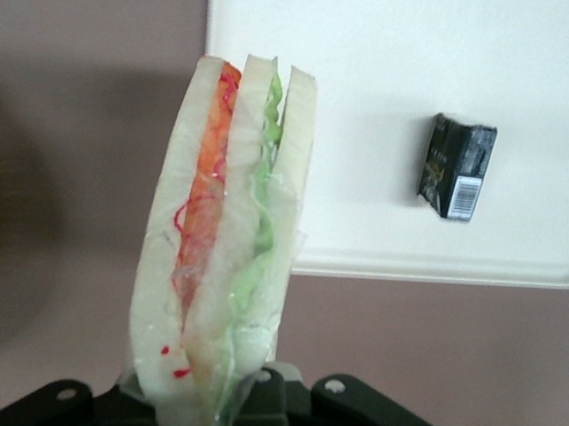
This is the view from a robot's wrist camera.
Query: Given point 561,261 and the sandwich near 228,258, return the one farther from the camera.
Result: point 561,261
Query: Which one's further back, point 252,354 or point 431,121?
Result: point 431,121
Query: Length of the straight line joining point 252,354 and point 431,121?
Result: 29.5 cm
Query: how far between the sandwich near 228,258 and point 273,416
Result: 5.3 cm
